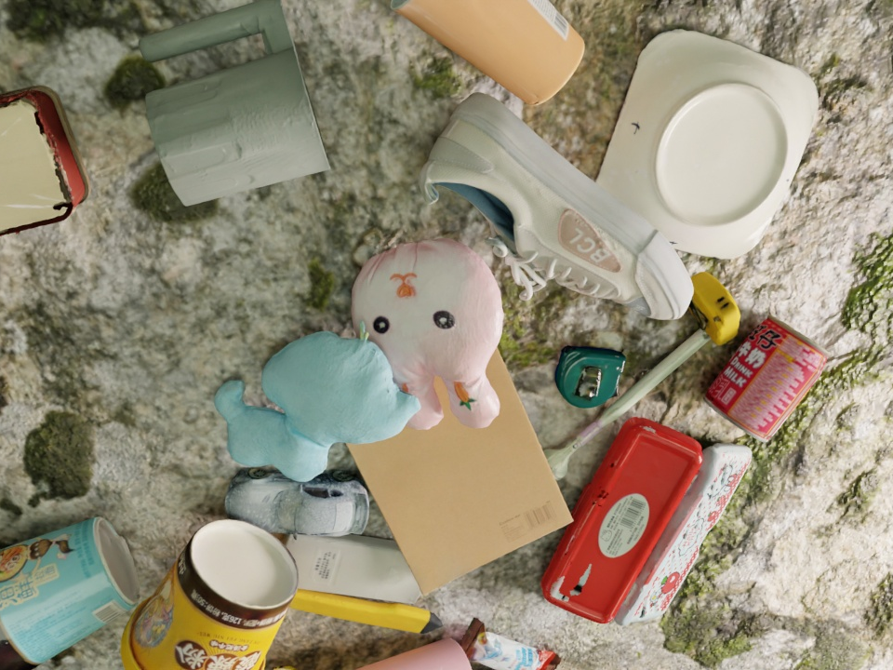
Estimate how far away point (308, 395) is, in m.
0.643
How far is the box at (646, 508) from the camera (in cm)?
78.4
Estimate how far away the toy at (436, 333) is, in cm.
65.9
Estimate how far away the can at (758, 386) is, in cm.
73.5
